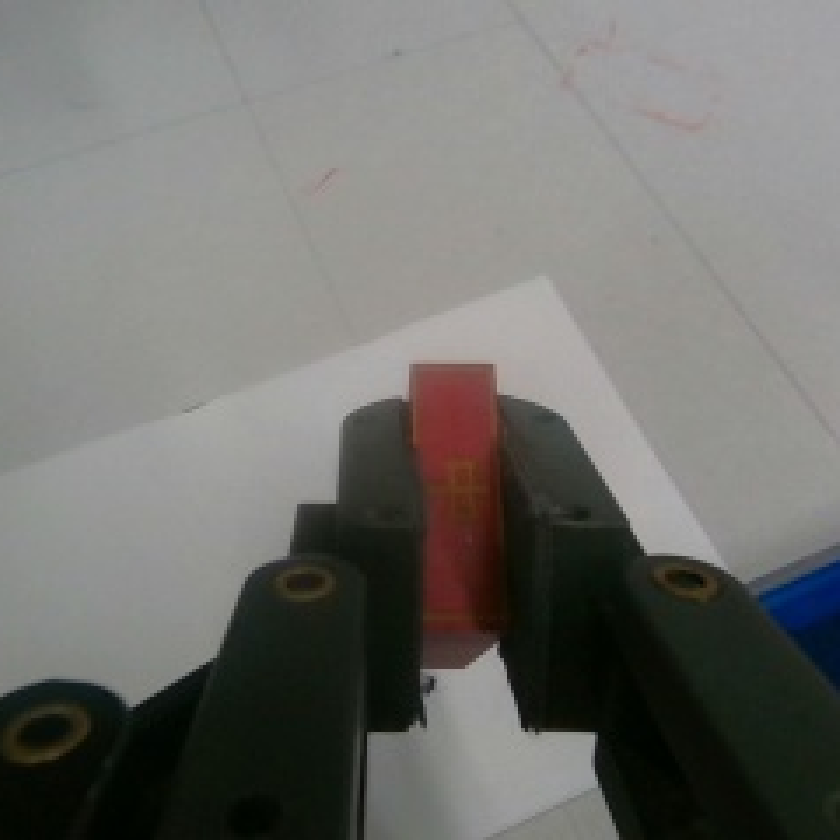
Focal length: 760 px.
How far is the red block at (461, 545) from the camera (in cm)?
9.7
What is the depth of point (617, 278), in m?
0.19
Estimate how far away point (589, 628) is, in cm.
7.6
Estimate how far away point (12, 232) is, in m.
0.21
